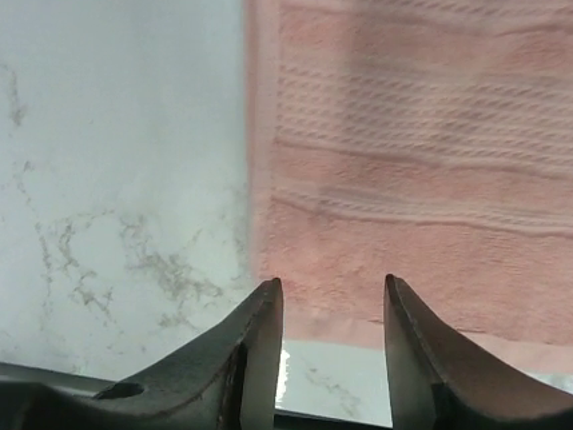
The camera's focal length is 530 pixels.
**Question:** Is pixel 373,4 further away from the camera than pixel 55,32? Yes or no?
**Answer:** No.

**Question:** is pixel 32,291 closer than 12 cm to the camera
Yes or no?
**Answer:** No.

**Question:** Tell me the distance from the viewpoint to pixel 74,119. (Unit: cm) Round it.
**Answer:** 19

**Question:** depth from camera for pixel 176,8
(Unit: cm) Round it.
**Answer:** 16

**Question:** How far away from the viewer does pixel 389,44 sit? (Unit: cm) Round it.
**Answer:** 16

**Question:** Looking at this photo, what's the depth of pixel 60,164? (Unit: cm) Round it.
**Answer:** 20

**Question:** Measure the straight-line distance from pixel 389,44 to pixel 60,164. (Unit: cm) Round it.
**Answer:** 13

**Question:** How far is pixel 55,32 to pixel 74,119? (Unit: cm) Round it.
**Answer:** 3

